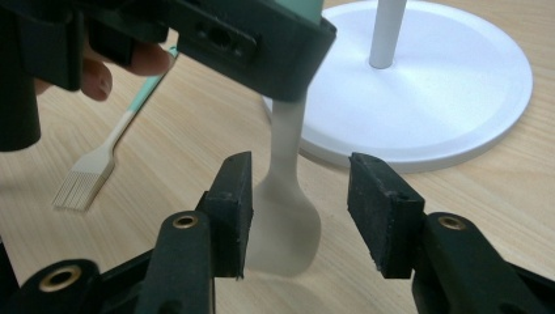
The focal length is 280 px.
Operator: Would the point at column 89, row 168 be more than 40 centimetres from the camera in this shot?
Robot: no
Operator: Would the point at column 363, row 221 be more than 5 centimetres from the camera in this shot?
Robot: yes
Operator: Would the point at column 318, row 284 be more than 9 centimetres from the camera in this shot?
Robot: yes
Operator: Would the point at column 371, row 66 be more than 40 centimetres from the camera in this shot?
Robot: no
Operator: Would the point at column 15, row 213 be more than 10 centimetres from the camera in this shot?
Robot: yes
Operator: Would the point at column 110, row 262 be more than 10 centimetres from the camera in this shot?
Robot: yes
